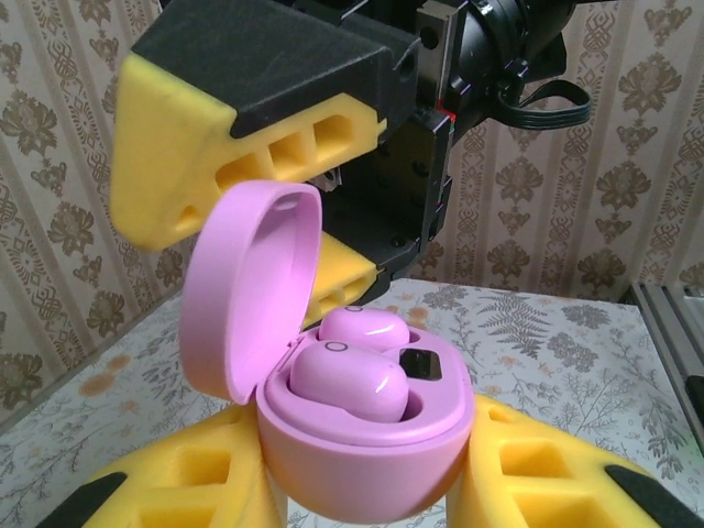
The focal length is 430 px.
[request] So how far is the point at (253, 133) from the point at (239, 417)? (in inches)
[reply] 2.1
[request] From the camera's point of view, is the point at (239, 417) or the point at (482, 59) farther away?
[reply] point at (482, 59)
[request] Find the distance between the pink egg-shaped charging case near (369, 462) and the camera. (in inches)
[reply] 2.4
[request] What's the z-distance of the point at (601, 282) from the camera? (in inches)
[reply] 26.6
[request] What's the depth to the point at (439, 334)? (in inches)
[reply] 22.9
